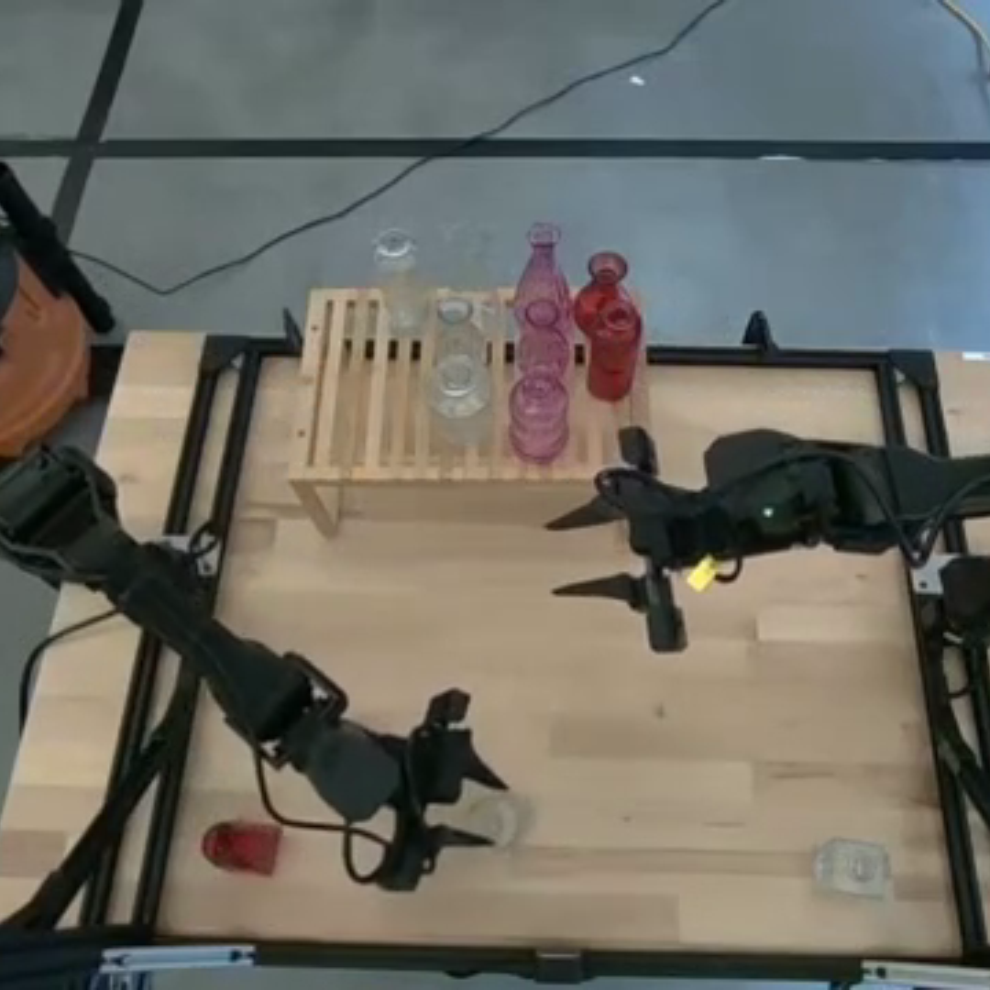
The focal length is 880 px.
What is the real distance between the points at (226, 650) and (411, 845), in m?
0.23
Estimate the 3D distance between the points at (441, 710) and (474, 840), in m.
0.12
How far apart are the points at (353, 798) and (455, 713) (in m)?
0.15
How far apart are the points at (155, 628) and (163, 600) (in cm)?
2.2
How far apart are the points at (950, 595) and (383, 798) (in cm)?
61.5
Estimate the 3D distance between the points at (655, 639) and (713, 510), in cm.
10.8
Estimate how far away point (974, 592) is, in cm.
89.7
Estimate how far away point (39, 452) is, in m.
0.69
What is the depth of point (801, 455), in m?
0.59
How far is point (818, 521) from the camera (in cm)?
62.2
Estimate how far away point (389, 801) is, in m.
0.77
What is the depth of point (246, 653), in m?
0.72
